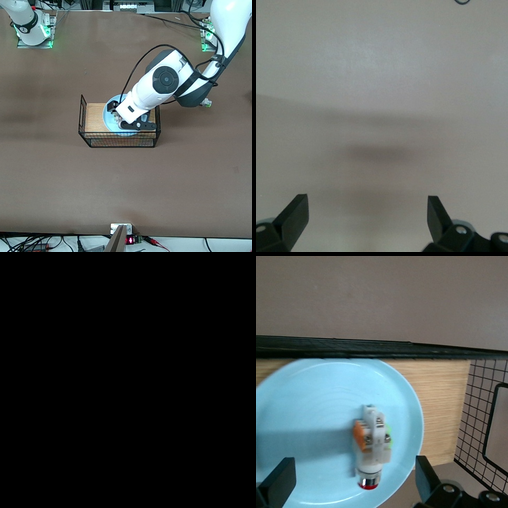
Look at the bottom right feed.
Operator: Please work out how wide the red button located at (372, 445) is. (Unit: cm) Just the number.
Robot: 4
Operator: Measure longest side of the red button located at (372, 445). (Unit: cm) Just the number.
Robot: 10
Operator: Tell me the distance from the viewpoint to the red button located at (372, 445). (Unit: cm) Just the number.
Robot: 22
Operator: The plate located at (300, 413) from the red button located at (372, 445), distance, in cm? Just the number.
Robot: 8
